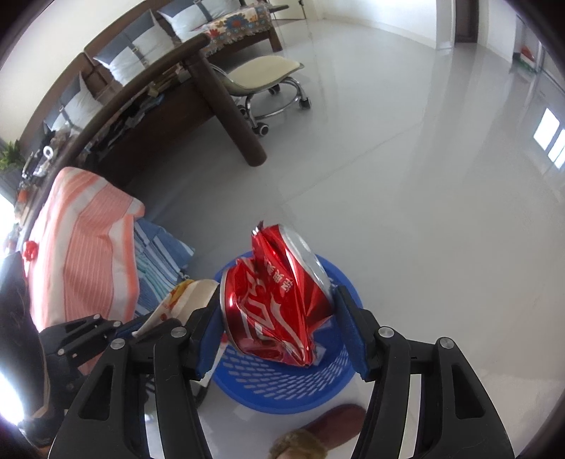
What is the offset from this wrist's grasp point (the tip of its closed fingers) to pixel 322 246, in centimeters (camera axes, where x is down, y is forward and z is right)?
(-0.3, 43.7, 11.1)

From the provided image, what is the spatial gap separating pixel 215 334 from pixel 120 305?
25.1cm

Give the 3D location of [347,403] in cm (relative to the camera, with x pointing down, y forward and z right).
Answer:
(40.7, 38.9, 16.2)

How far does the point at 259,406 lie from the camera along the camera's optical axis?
0.229 m

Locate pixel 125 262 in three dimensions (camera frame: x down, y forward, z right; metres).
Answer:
(0.043, 0.266, -0.231)

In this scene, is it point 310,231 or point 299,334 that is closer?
point 299,334

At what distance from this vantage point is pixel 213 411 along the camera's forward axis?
1.478 ft

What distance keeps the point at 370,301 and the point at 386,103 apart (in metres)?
0.786

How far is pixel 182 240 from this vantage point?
69.5cm

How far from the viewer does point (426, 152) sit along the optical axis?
0.589m

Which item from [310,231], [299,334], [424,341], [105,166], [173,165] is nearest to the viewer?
[299,334]

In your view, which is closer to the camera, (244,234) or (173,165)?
(244,234)

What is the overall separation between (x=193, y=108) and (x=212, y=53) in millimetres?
734

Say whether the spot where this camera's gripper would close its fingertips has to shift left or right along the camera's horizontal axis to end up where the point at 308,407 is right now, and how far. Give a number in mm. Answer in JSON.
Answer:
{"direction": "right", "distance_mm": 37}

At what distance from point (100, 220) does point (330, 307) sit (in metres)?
0.375

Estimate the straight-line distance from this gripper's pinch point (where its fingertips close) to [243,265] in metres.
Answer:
0.034

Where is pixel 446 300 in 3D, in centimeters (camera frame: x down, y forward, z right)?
(17.0, 41.9, 42.7)

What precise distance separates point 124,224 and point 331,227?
0.489m

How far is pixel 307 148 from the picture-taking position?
2.328 feet

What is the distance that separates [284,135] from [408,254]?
59.6cm

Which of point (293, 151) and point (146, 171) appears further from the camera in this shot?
point (146, 171)

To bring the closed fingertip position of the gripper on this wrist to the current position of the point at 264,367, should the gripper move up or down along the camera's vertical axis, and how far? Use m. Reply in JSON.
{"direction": "down", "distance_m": 0.226}

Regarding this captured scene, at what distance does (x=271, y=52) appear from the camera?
3.934 feet

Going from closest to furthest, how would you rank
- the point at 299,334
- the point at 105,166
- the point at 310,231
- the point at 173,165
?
the point at 299,334 → the point at 310,231 → the point at 105,166 → the point at 173,165

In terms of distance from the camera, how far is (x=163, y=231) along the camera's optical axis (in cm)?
51.7

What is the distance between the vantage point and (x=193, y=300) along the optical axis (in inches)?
6.37

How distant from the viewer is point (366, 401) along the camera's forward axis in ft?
1.244
